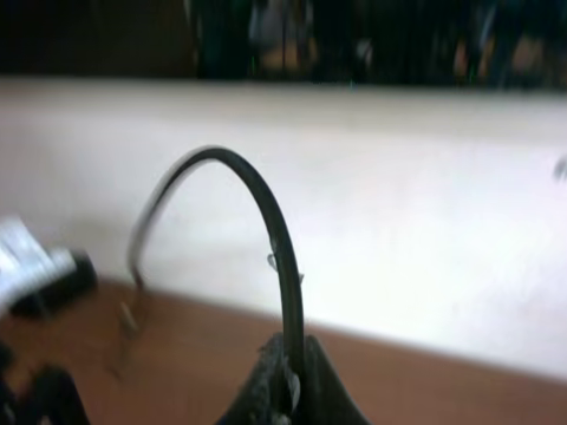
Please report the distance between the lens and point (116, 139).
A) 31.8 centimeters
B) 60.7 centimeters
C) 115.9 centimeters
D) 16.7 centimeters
B
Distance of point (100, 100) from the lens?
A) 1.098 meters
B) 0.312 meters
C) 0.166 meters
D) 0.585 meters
D
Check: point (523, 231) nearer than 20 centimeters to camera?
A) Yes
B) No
B
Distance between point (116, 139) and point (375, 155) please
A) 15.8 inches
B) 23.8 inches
A
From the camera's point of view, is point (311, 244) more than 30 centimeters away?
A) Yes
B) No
A
